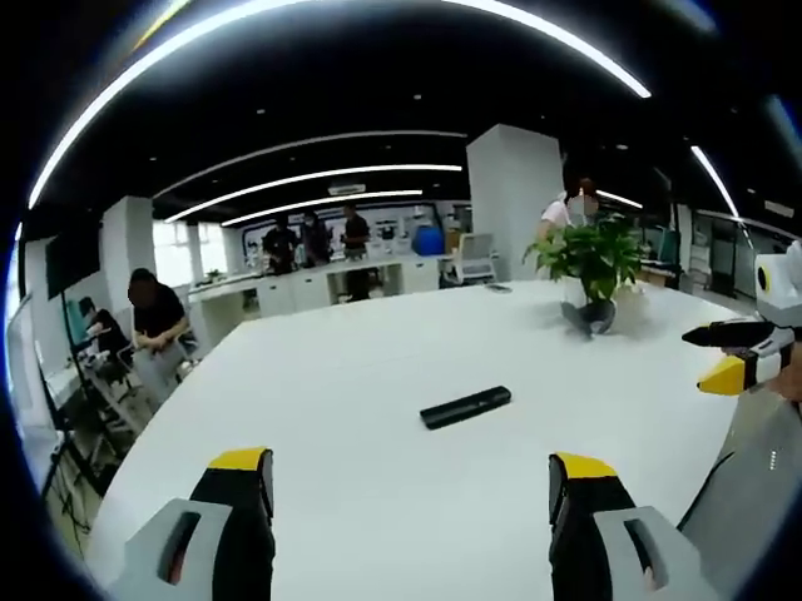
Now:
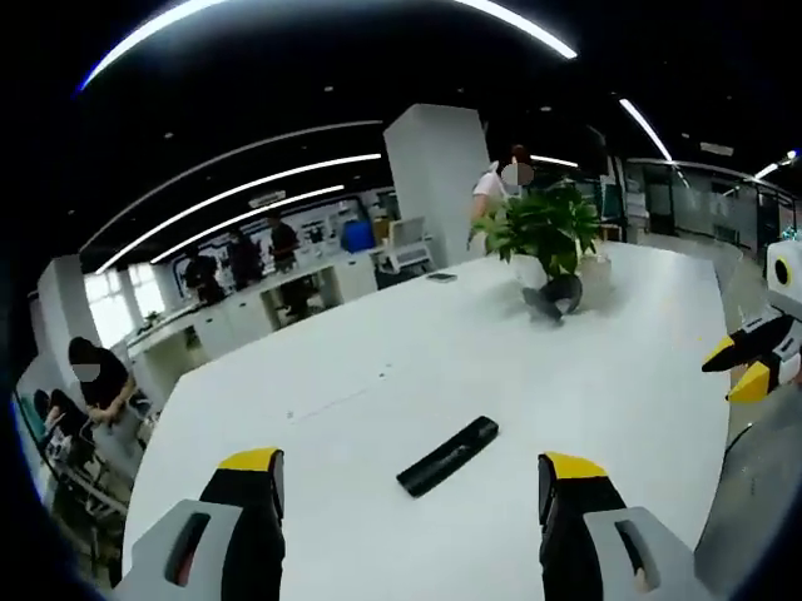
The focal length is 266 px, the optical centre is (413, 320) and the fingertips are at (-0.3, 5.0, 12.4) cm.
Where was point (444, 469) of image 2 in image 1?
[460, 415]
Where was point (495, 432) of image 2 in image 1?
[508, 399]
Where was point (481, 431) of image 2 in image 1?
[497, 396]
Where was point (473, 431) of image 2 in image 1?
[490, 394]
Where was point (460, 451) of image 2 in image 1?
[477, 405]
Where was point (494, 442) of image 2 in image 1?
[506, 406]
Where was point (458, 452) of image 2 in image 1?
[474, 406]
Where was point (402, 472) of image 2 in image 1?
[424, 410]
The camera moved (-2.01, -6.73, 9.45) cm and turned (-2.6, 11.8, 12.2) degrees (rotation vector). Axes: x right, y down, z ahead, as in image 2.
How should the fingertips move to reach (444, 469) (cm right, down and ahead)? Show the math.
Match in image 1: (460, 415)
Lens distortion: too large to triangulate
Depth ~ 28.6 cm
Right of the camera ~ 3.7 cm
Down from the camera ~ 18.2 cm
Offset = (right, down, depth) - fingertips = (3.7, 18.2, 28.6) - (-0.3, 5.0, 12.4) = (4.0, 13.2, 16.2) cm
Between the fingers? no
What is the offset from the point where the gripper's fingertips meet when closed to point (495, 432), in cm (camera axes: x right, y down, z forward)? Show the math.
Match in image 1: (508, 399)
Lens distortion: too large to triangulate
Depth ~ 32.4 cm
Right of the camera ~ 11.0 cm
Down from the camera ~ 15.1 cm
Offset = (right, down, depth) - fingertips = (11.0, 15.1, 32.4) - (-0.3, 5.0, 12.4) = (11.3, 10.1, 20.0) cm
Between the fingers? no
